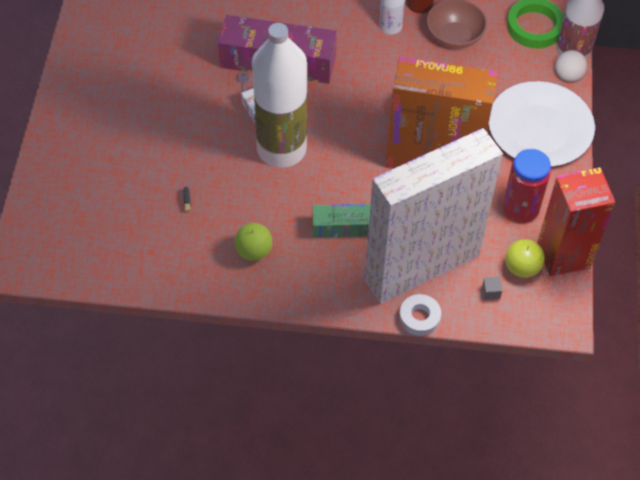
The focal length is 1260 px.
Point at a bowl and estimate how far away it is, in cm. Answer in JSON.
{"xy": [456, 23], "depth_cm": 239.3}
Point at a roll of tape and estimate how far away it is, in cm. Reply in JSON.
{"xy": [416, 324], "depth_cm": 203.4}
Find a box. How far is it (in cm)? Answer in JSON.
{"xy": [255, 32], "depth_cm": 229.0}
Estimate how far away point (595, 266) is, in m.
3.19
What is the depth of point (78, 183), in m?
2.20
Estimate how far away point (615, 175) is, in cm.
333.9
